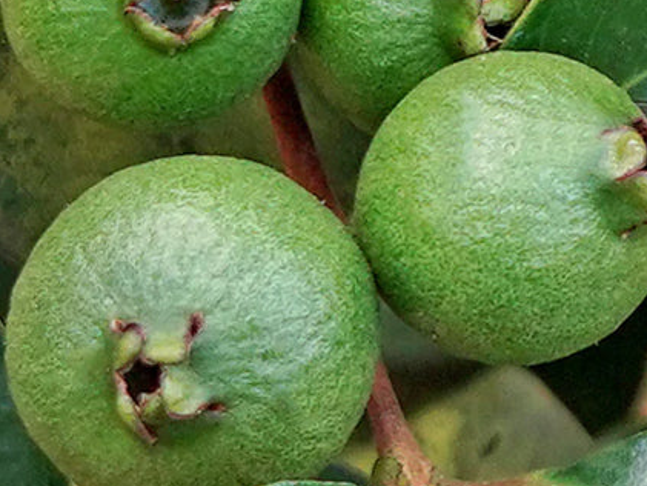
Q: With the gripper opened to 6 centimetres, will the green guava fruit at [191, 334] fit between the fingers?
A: Yes
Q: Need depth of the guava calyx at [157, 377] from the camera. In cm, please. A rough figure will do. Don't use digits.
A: Seventeen centimetres
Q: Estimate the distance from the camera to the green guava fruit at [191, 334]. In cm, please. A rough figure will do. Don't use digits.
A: Seventeen centimetres
